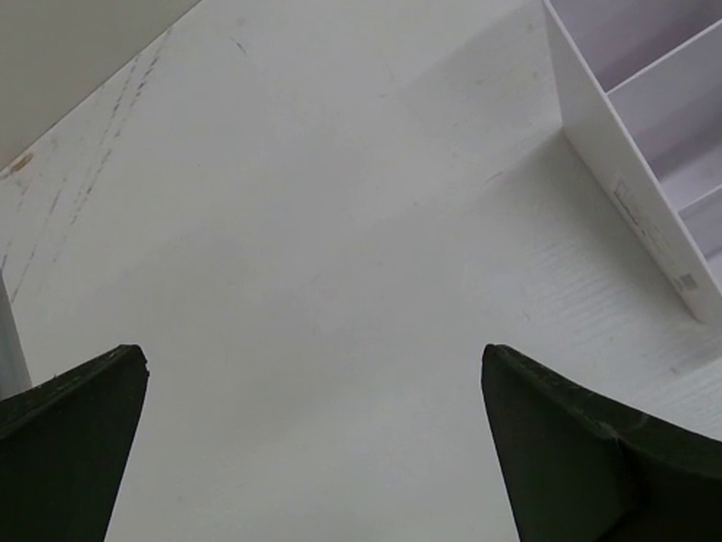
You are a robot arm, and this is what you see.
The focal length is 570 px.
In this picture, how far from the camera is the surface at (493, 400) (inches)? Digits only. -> 5.5
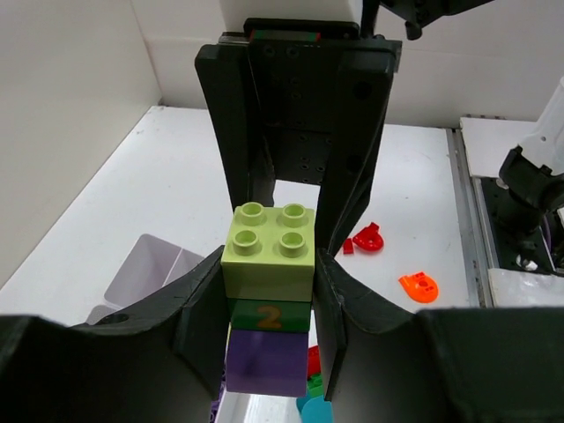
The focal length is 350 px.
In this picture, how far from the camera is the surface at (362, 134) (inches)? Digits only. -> 5.7
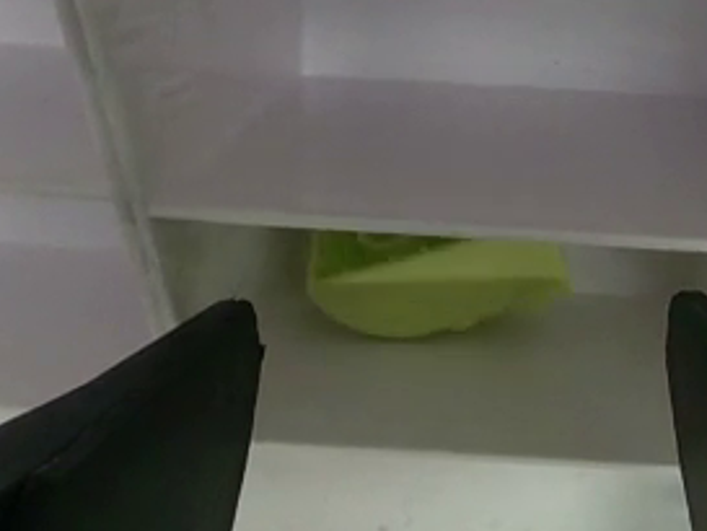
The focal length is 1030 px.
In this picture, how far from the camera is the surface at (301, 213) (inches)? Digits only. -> 5.4
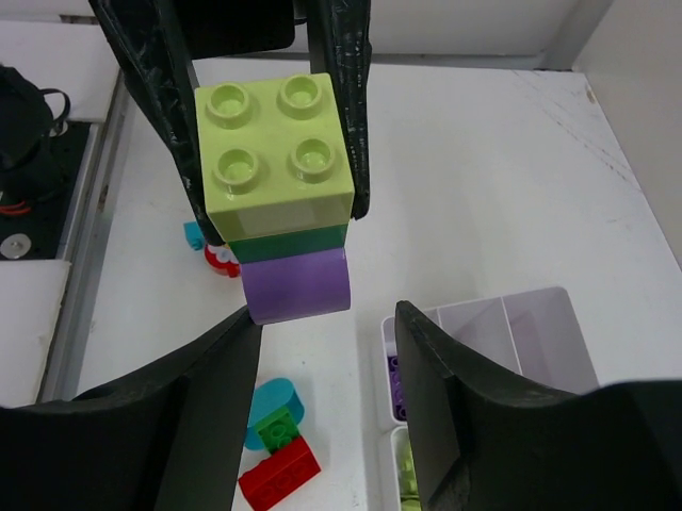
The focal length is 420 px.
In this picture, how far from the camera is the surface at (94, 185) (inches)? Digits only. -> 19.9
